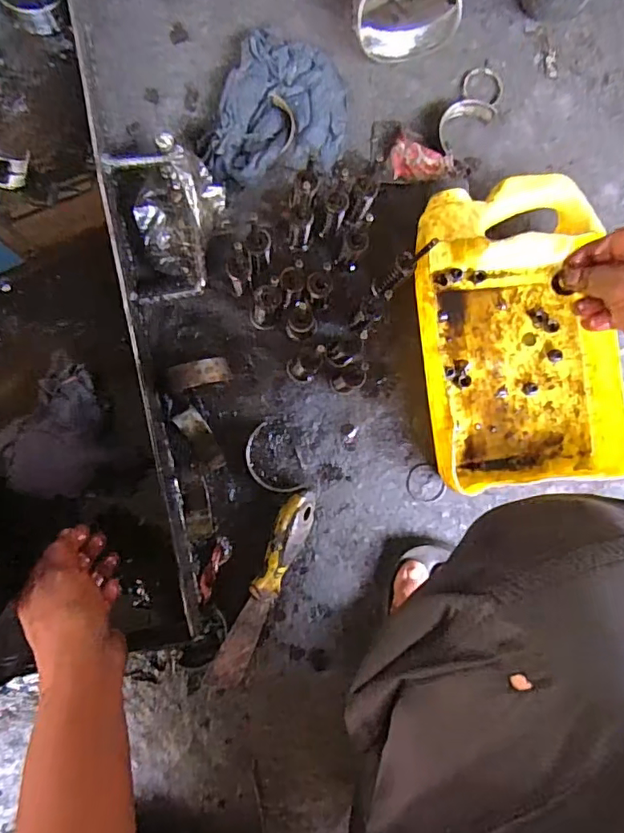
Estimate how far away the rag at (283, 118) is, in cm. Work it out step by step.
Opposite edges: (256, 29), (256, 184)
Actual span parallel to the image plane ≈ 15.2 cm
Span in pixels = 184 - 29 = 155 px
Focal length ≈ 530 px
Distance = focal length × actual span / span in pixels = 530 × 15.2 / 155 = 52.0 cm
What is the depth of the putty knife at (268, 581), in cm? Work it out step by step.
Opposite edges: (309, 491), (218, 690)
Actual span parallel to the image plane ≈ 21.0 cm
Span in pixels = √((309 - 218)² + (690 - 491)²) = 219 px
Distance = focal length × actual span / span in pixels = 530 × 21.0 / 219 = 50.8 cm
